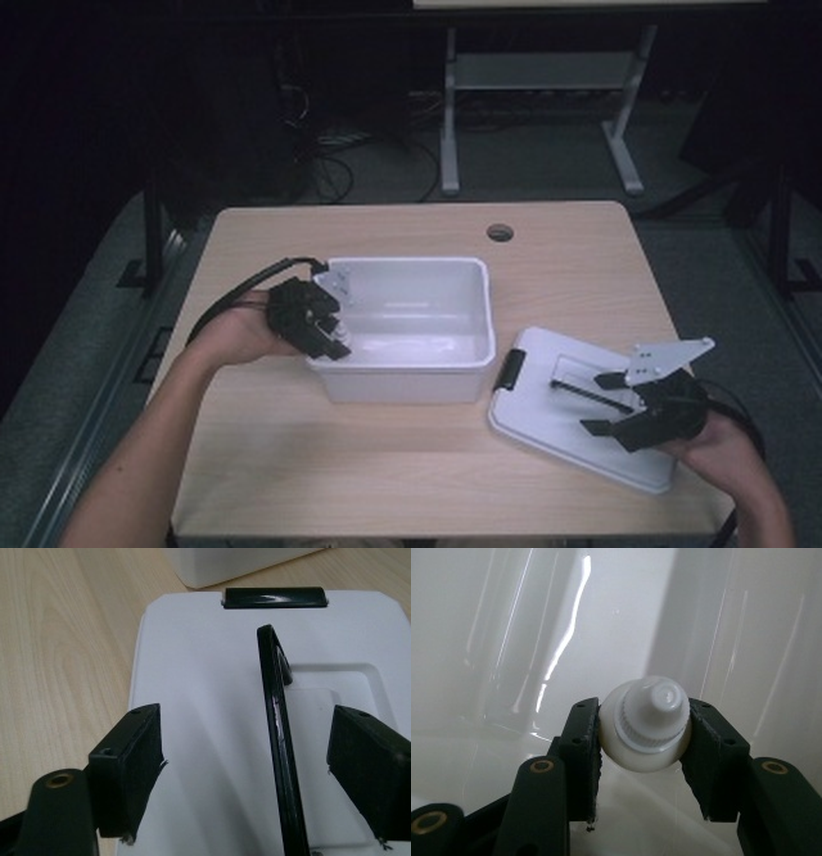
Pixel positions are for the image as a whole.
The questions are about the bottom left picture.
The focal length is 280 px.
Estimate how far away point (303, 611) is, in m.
0.182
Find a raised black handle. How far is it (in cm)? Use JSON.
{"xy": [276, 716], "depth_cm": 10.6}
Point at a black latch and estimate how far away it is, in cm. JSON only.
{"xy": [276, 597], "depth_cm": 18.2}
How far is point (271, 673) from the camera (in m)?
0.114
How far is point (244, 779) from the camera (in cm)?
13.8
